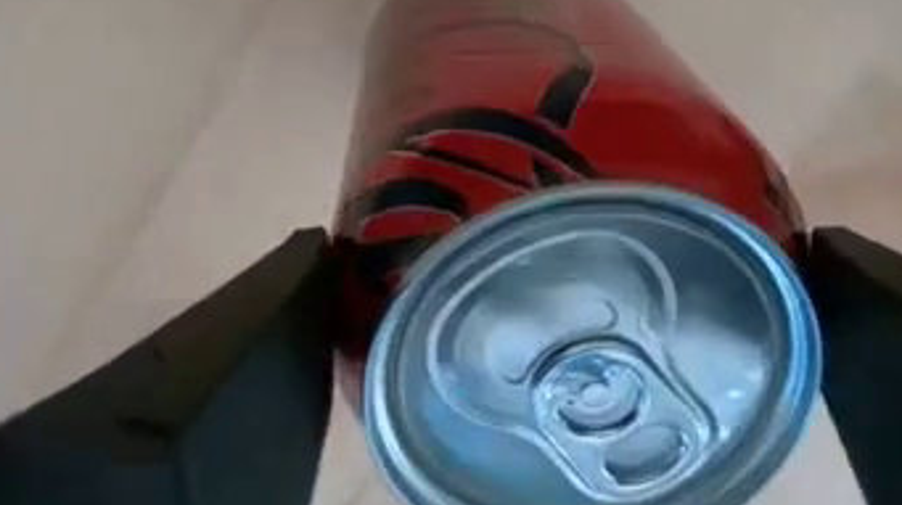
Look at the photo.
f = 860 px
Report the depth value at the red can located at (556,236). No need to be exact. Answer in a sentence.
It's roughly 91 millimeters from the lens.
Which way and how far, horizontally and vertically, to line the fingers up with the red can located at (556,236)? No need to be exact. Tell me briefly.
3 millimeters to the left and 14 millimeters up, roughly.
